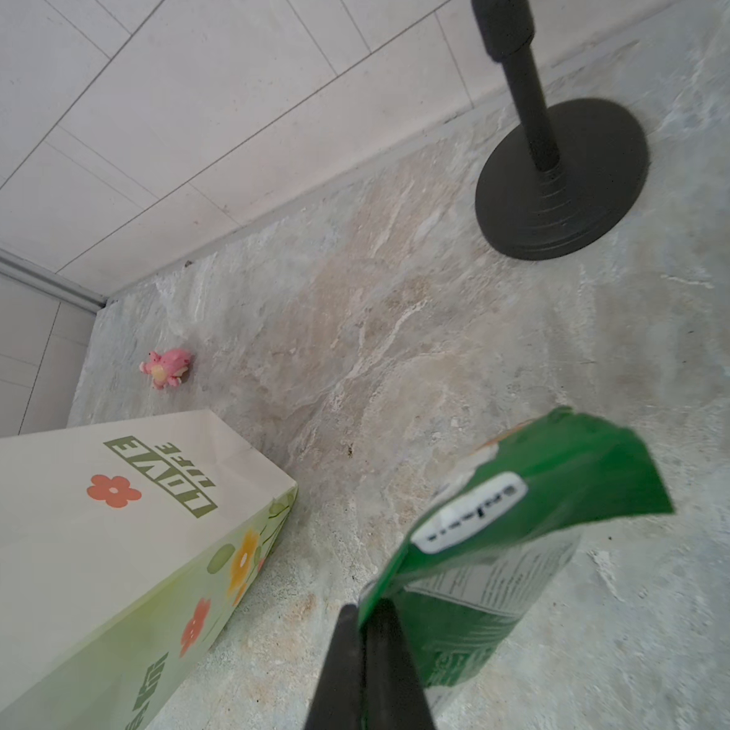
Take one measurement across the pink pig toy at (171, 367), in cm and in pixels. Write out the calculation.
True size ≈ 6.2 cm
Edge pixels: (143, 372), (191, 365)
Size in pixels = √((191 − 143)² + (372 − 365)²) = 49 px
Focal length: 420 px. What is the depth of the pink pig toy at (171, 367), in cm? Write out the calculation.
Distance = focal length × true size ÷ size in pixels = 420 × 6.2 ÷ 49 = 53.1 cm
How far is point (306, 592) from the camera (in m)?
0.333
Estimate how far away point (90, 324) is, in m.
0.807
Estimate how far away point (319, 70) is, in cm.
36.1
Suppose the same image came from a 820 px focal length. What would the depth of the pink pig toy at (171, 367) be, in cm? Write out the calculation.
Distance = focal length × true size ÷ size in pixels = 820 × 6.2 ÷ 49 = 103.8 cm
